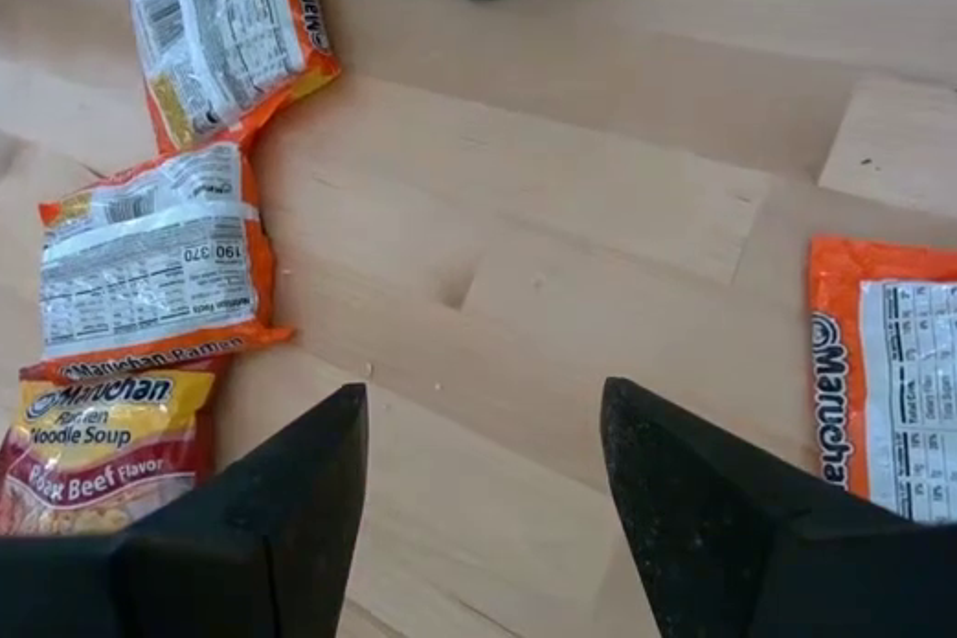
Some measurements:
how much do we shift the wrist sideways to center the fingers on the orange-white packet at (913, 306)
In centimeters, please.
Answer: 15.8 centimeters right
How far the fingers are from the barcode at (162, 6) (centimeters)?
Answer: roughly 31.2 centimeters
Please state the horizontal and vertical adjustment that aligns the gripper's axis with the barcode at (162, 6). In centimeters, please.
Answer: 15.4 centimeters left / 9.2 centimeters up
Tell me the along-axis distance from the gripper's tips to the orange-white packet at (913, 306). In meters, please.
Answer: roughly 0.099 meters
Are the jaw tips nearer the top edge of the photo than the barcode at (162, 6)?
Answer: no
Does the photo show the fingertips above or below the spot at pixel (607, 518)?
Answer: above
